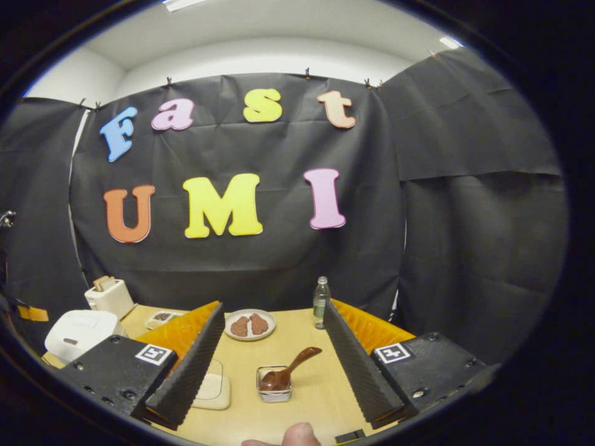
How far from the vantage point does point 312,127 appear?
91.8 centimetres

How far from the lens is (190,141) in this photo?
782mm

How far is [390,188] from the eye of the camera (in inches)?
37.61

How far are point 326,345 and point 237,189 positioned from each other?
2.563 feet

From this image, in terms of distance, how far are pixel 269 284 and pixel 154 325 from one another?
54.5 cm

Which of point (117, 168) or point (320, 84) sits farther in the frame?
point (320, 84)

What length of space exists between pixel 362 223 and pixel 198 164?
84.4 cm

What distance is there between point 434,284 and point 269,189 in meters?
0.917

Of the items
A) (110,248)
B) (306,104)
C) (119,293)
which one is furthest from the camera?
(306,104)

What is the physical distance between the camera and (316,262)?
0.889m

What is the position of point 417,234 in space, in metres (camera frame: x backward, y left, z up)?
(-0.866, -0.602, -0.060)

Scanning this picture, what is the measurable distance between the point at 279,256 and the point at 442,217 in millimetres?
768

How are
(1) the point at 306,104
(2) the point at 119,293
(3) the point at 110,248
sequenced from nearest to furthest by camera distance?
(2) the point at 119,293, (3) the point at 110,248, (1) the point at 306,104

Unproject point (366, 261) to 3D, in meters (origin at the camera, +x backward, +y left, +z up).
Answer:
(-0.940, -0.348, -0.211)

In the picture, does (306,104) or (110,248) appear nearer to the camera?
(110,248)

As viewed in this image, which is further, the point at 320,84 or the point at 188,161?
the point at 320,84

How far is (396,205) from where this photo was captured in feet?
3.127

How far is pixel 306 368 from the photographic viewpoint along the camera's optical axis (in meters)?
0.412

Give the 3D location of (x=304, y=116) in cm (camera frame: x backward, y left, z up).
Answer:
(-91.7, -5.6, 63.3)

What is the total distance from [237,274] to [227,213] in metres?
0.305

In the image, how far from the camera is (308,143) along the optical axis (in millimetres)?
910

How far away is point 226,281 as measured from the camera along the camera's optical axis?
80.3 cm

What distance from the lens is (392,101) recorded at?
2.995ft
